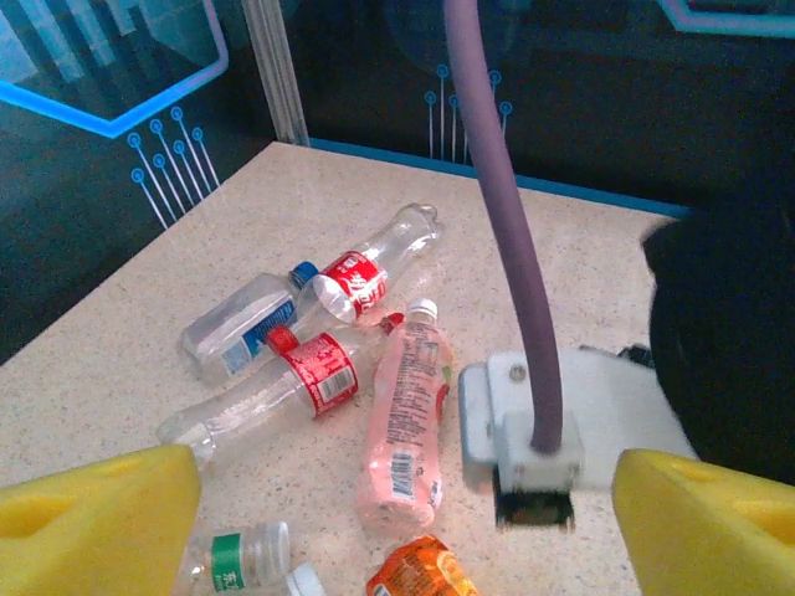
Which half of the picture (left or right) would you mask so that the green label at pixel column 225, row 553 stays visible? Answer: right
Suppose the image is a map with north at the bottom. Is the green label at pixel column 225, row 553 north of the red cap at pixel column 280, row 340? Answer: yes
Where should a robot be, right or left of the green label at pixel column 225, row 553, to pull it away from the side edge of the picture it's nearest? Answer: right
